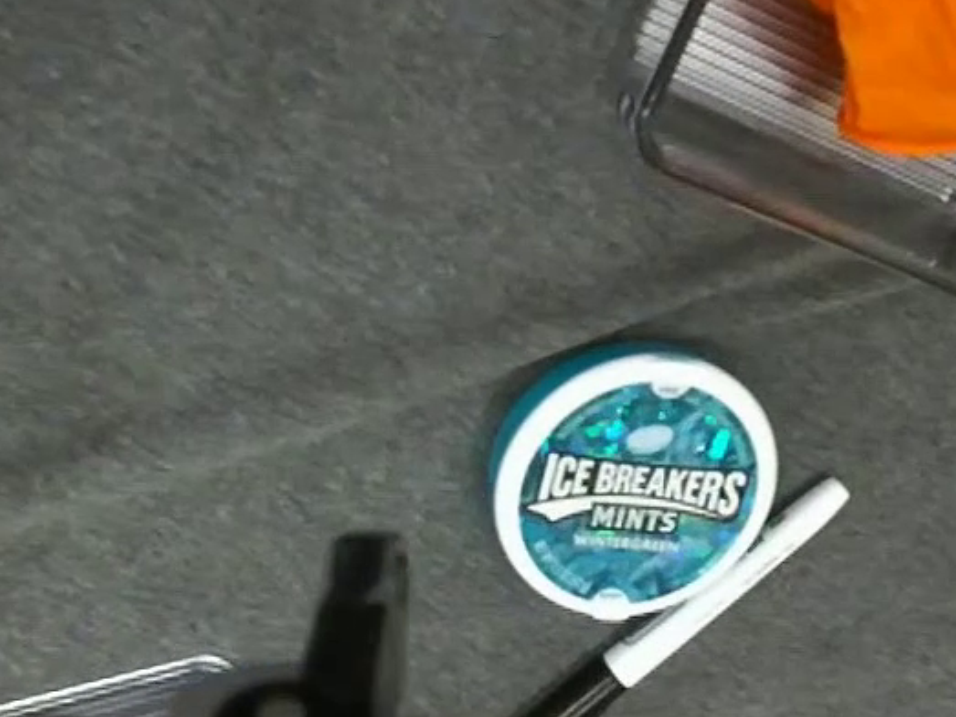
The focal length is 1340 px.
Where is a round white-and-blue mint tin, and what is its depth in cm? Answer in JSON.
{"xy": [637, 450], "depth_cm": 35.6}
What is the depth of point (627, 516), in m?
0.364
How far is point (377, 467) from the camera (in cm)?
36.0
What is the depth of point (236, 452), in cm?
34.9
